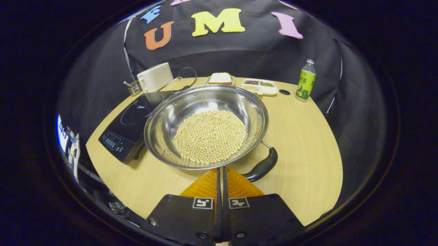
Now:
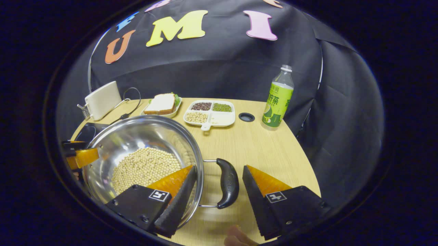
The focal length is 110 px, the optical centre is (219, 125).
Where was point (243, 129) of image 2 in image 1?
[283, 99]
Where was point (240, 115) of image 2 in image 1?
[280, 90]
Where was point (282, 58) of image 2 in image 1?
[308, 53]
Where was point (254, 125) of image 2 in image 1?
[291, 97]
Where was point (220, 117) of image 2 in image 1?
[267, 89]
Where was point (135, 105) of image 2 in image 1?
[191, 80]
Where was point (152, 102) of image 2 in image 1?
[211, 77]
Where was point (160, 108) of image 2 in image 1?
[222, 81]
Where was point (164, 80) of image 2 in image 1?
[214, 64]
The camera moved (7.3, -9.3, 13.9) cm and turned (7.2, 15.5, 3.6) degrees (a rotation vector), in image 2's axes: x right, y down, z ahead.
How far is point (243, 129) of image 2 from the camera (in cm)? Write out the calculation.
Match in image 1: (283, 99)
Lens distortion: too large to triangulate
Depth by eye ≈ 30.3 cm
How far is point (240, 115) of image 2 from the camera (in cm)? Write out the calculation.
Match in image 1: (280, 90)
Lens distortion: too large to triangulate
Depth by eye ≈ 35.9 cm
